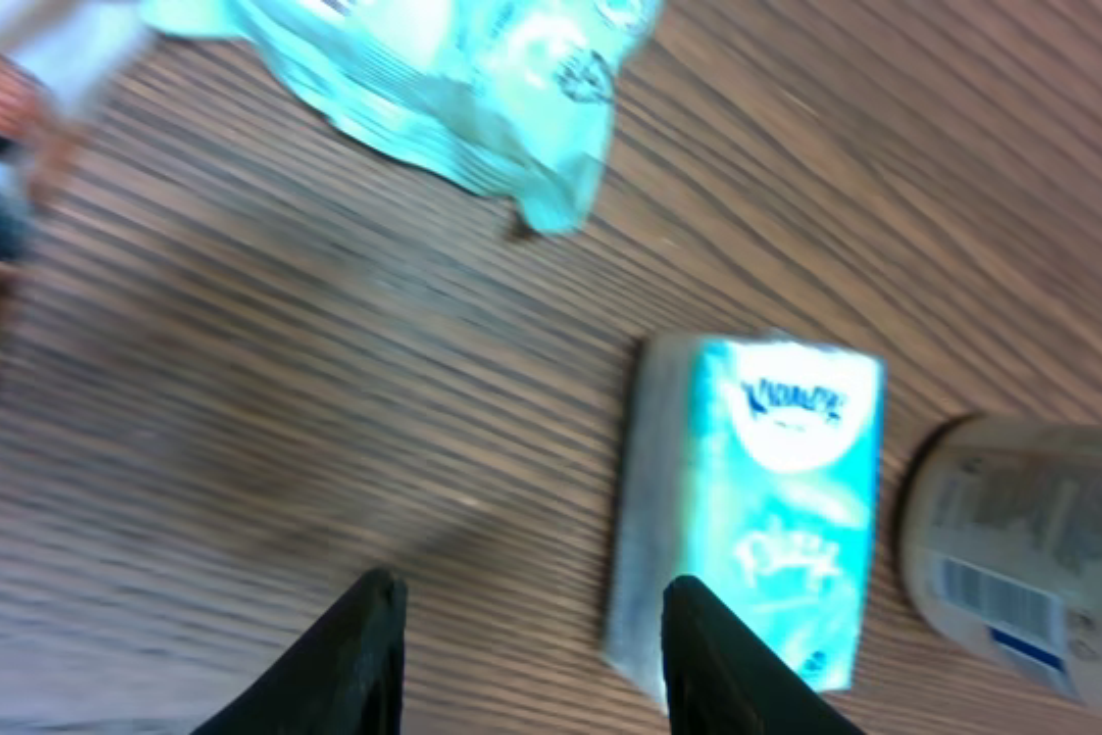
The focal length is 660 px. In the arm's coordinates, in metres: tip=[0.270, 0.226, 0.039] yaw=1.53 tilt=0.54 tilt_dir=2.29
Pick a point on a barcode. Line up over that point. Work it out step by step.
Barcode: pixel (1009, 603)
Where the gripper would land: (463, 520)
Gap right in the image: about 0.119 m
Gap up in the image: about -0.023 m
Image right, in the arm's axes = (cos(yaw), sin(yaw)) = (cos(1.53), sin(1.53)) = (0.041, 0.999)
Image up, in the arm's axes = (-sin(yaw), cos(yaw)) = (-0.999, 0.041)
Move = gap right * image right + gap up * image up = 0.119 * (0.041, 0.999) + (-0.023) * (-0.999, 0.041) = (0.028, 0.118) m
Goal = tip + move = (0.270, 0.226) + (0.028, 0.118) = (0.298, 0.344) m
Distance to move = sqrt(0.028^2 + 0.118^2) = 0.121 m
Lined up to begin with (within 0.02 m)? 0.121 >= 0.02, so no
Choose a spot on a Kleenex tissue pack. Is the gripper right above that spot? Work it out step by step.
Kleenex tissue pack: pixel (749, 472)
Where the gripper would land: (463, 520)
Gap right in the image: about 0.049 m
Gap up in the image: about 0.012 m
Image right, in the arm's axes = (cos(yaw), sin(yaw)) = (cos(1.53), sin(1.53)) = (0.041, 0.999)
Image up, in the arm's axes = (-sin(yaw), cos(yaw)) = (-0.999, 0.041)
Move = gap right * image right + gap up * image up = 0.049 * (0.041, 0.999) + 0.012 * (-0.999, 0.041) = (-0.010, 0.049) m
Goal = tip + move = (0.270, 0.226) + (-0.010, 0.049) = (0.260, 0.275) m
Distance to move = sqrt((-0.010)^2 + 0.049^2) = 0.050 m
Lined up (within 0.02 m)? 0.050 >= 0.02, so no
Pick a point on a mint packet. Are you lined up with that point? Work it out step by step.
Mint packet: pixel (464, 84)
Where the gripper would land: (463, 520)
Gap right in the image: about -0.005 m
Gap up in the image: about 0.081 m
Image right, in the arm's axes = (cos(yaw), sin(yaw)) = (cos(1.53), sin(1.53)) = (0.041, 0.999)
Image up, in the arm's axes = (-sin(yaw), cos(yaw)) = (-0.999, 0.041)
Move = gap right * image right + gap up * image up = -0.005 * (0.041, 0.999) + 0.081 * (-0.999, 0.041) = (-0.081, -0.002) m
Goal = tip + move = (0.270, 0.226) + (-0.081, -0.002) = (0.189, 0.224) m
Distance to move = sqrt((-0.081)^2 + (-0.002)^2) = 0.081 m
Lined up (within 0.02 m)? 0.081 >= 0.02, so no
